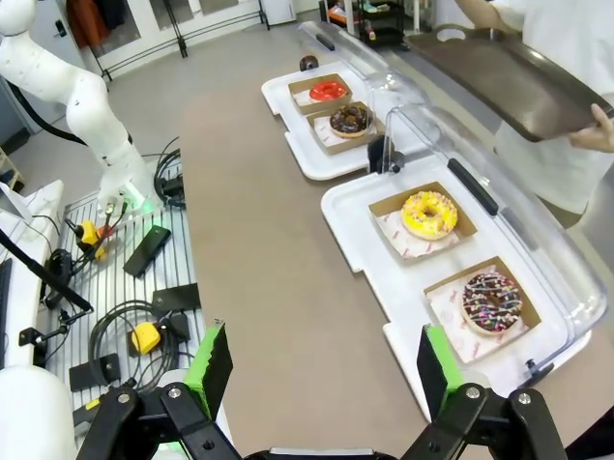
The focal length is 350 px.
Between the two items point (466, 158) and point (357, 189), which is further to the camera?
point (357, 189)

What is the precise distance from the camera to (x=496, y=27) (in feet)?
1.934

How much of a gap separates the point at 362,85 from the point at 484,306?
0.675m

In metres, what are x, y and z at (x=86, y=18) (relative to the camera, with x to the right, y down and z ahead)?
(-2.278, -2.203, 2.635)

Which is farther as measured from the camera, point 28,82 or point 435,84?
point 435,84

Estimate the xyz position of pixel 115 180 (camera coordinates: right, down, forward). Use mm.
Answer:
(-535, -141, 874)

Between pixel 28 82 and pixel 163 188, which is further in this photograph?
pixel 163 188

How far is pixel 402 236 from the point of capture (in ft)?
1.885

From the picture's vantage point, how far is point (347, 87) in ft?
2.800

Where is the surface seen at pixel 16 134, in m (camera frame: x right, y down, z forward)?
(-3.681, -1.235, 3.233)

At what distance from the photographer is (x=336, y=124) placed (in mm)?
760

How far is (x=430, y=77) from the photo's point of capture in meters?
2.572

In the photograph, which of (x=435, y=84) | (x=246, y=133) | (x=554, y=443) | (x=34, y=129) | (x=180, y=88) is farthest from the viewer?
(x=34, y=129)

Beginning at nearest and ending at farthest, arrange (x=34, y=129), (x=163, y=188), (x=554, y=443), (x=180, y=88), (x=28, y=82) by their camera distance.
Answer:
(x=554, y=443) → (x=28, y=82) → (x=163, y=188) → (x=180, y=88) → (x=34, y=129)

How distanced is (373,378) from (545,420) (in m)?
0.406

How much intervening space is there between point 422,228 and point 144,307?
0.597 m

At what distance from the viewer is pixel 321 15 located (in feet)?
10.650

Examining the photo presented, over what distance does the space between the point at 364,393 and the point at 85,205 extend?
103.1 cm

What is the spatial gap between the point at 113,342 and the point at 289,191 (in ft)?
1.735

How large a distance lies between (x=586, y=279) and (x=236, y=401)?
0.480 meters

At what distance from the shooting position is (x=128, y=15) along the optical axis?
3070 mm

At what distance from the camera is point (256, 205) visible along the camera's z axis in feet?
2.244

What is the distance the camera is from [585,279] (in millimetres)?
297
